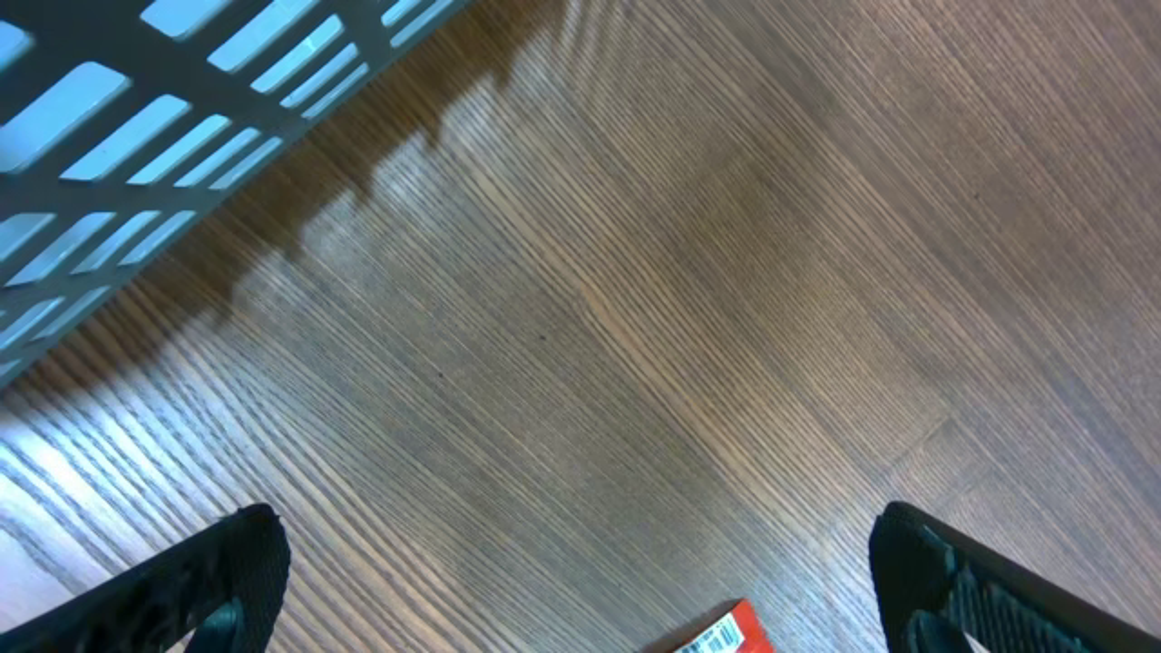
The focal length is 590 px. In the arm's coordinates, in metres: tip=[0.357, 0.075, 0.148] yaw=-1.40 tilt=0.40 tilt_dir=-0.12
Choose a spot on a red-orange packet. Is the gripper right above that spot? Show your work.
Red-orange packet: pixel (739, 619)
Spot straight below the gripper: (536, 377)
Error right in the image ~ 0.096 m
Error up in the image ~ -0.115 m
Image right, in the arm's axes = (cos(yaw), sin(yaw)) = (cos(-1.40), sin(-1.40)) = (0.170, -0.985)
Image up, in the arm's axes = (-sin(yaw), cos(yaw)) = (0.985, 0.170)
Move = error right * image right + error up * image up = 0.096 * (0.170, -0.985) + (-0.115) * (0.985, 0.170) = (-0.097, -0.114) m
Target = tip + move = (0.357, 0.075) + (-0.097, -0.114) = (0.260, -0.039) m
Length of the move = sqrt((-0.097)**2 + (-0.114)**2) = 0.150 m
Lined up (within 0.02 m)? 0.150 >= 0.02, so no
